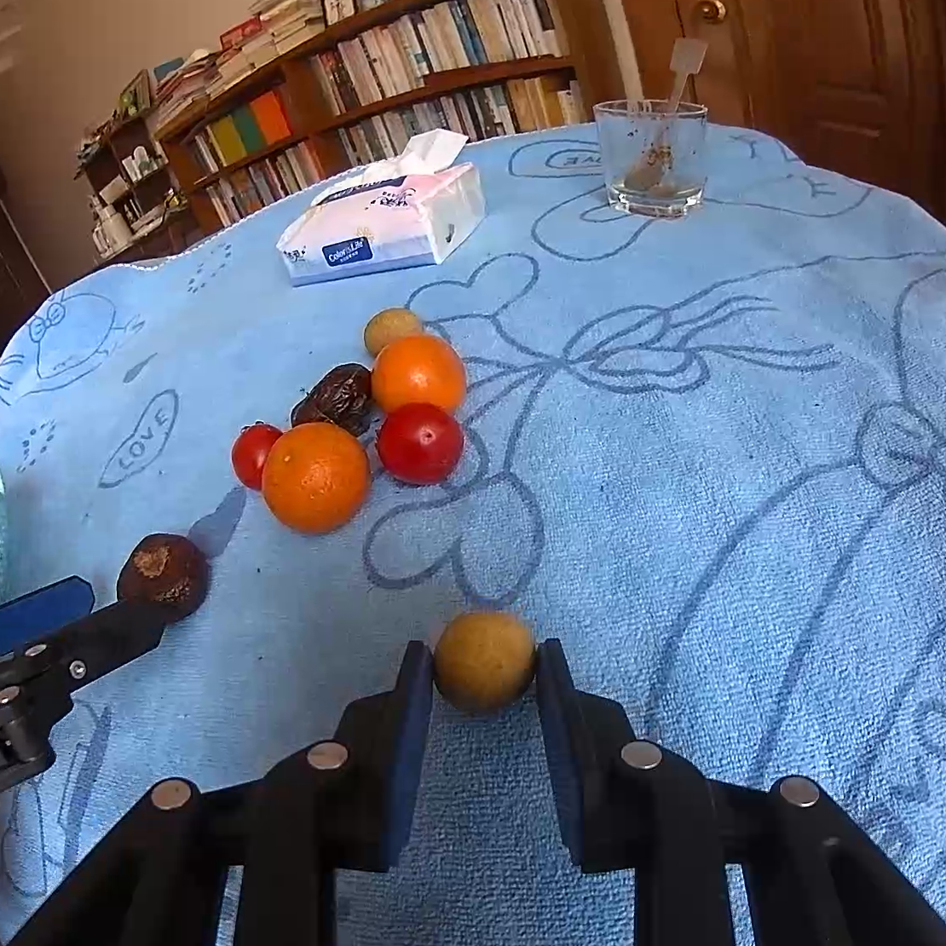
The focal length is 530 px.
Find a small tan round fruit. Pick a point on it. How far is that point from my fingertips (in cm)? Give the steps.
Where the fingertips would meet: at (488, 665), depth ≈ 12.9 cm
Small tan round fruit: at (484, 676), depth ≈ 11.2 cm
Forward = object depth − fingertip depth = 11.2 − 12.9 = -1.7 cm
Right of the fingertips ≈ -0.1 cm
Down from the fingertips ≈ -0.2 cm
Distance = √(forward² + right² + down²) = √((-1.7)² + (-0.1)² + (-0.2)²) = 1.7 cm
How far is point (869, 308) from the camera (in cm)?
17.3
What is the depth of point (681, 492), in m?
0.155
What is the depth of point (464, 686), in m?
0.114
